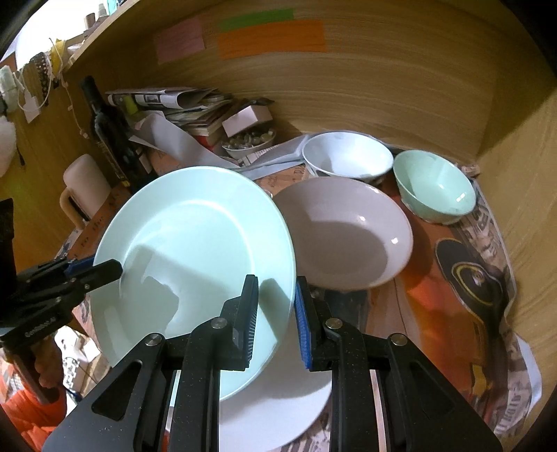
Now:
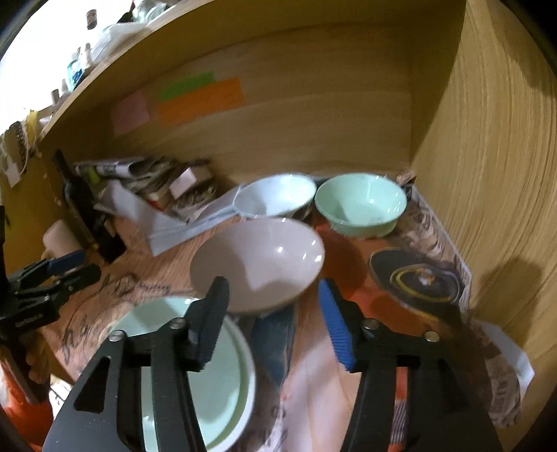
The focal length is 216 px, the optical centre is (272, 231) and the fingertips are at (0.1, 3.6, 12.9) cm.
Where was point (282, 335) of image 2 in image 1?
[354, 313]
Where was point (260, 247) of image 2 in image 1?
[335, 209]
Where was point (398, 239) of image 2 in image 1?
[459, 231]
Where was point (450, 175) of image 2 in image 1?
[520, 190]
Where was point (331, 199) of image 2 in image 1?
[404, 172]
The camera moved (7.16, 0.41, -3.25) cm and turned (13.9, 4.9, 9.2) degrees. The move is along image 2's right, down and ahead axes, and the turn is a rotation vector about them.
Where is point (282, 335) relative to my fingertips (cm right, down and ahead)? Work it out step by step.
Match in image 1: (354, 313)
Lens distortion: too large to triangulate
Depth: about 21.0 cm
Right of the camera: about 1.1 cm
Down from the camera: about 11.0 cm
Offset = (right, down, depth) - fingertips = (1.1, 11.0, 21.0) - (0.1, 3.6, 12.9) = (1.0, 7.4, 8.1) cm
Between the fingers? no
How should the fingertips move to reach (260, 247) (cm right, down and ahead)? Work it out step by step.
Match in image 1: (335, 209)
Lens distortion: small
Corrected for the turn = (335, 209) rotated by (-13.9, -4.9, -9.2) degrees = (315, 253)
Disparity in x = 315 - 260 = 55 px
Pixels from centre = 315 - 272 = 43 px
Depth = (focal length * move right - pixels from centre * move ahead) / disparity = (216 * 7.16 - 43 * (-3.25)) / 55 = (1546.56 - (-139.75)) / 55 = 1686.31 / 55 = 30.7 cm
Right of the camera = (x - centre x) * depth / focal length = (260 - 272) * 30.7 / 216 = -1.7 cm
Down from the camera = (y - centre y) * depth / focal length = (247 - 231) * 30.7 / 216 = 2.3 cm
Offset = (right, down, depth) - fingertips = (-1.7, 2.3, 30.7) - (0.1, 3.6, 12.9) = (-1.8, -1.3, 17.8) cm
Between the fingers? no
